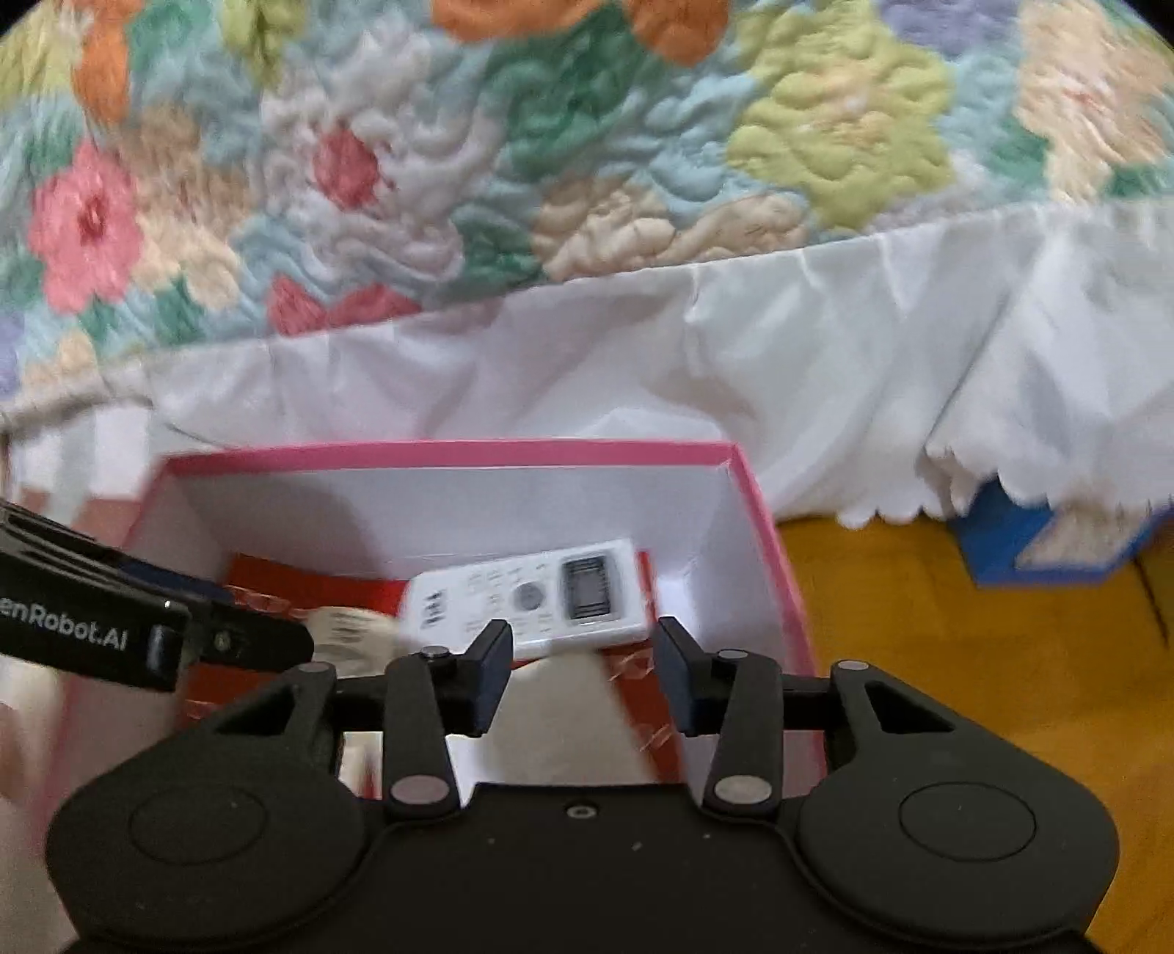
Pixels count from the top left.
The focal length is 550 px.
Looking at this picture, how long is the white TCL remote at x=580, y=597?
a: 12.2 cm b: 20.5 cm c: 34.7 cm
a
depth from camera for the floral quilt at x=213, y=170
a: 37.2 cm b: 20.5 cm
b
